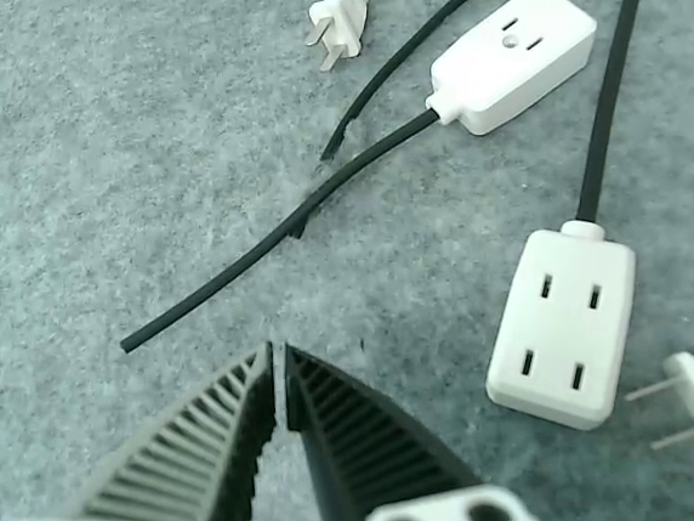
Estimate how far from the lens the surface at [453, 77] is. (in inches) Round it. About 7 in.
Let me know the depth of the surface at [547, 517]. (in inches) Round it. About 6 in.
Is the surface at [608, 482] or is the surface at [331, 243] the farther one from the camera? The surface at [331, 243].
Could you estimate how far the surface at [244, 432] is from the camera, in inches? Round it. About 4 in.
Camera-to-surface at [155, 286] range, in inches? Round it. About 8 in.
Check whether the distance from the camera to the surface at [686, 266] is below 10 in. Yes.
